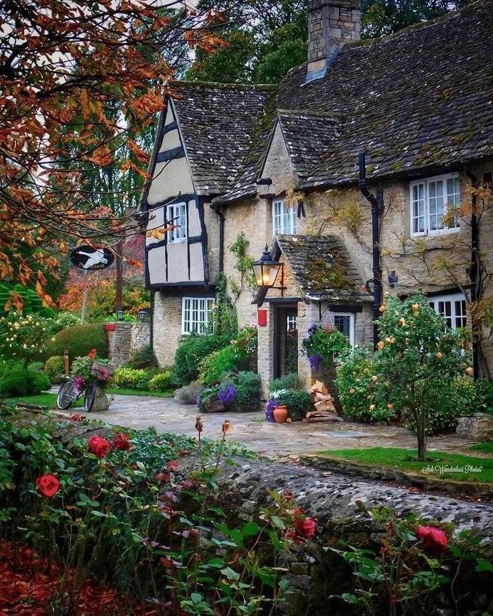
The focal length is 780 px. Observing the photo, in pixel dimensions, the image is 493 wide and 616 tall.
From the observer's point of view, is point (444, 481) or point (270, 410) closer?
point (444, 481)

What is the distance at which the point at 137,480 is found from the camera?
5145 mm

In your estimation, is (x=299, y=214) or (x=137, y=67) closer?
(x=137, y=67)

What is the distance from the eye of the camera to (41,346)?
2314cm

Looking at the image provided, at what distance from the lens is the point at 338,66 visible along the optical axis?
24.6 m

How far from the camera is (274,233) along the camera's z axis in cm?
2138

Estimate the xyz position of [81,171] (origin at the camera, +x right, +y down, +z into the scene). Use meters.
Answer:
(-1.21, -1.00, 5.74)

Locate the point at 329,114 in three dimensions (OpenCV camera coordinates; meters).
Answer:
(2.27, -5.31, 21.47)

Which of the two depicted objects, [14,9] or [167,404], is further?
[167,404]

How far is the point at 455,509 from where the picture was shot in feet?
13.3

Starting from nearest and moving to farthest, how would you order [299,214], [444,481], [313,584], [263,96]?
[313,584]
[444,481]
[299,214]
[263,96]

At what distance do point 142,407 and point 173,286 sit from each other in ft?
21.8

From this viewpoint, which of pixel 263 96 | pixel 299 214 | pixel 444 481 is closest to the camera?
pixel 444 481

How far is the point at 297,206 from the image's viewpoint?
20.2 metres

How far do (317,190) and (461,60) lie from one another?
483 cm

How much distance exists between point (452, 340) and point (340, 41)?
1694cm

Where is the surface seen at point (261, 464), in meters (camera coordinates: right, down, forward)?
(0.10, 1.08, 5.39)

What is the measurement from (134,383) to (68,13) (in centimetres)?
2050

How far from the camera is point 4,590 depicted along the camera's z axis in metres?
5.32

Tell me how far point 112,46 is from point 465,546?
419 centimetres

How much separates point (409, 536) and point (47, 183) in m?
4.05

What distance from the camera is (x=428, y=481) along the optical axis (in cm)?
965

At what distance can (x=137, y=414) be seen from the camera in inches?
703
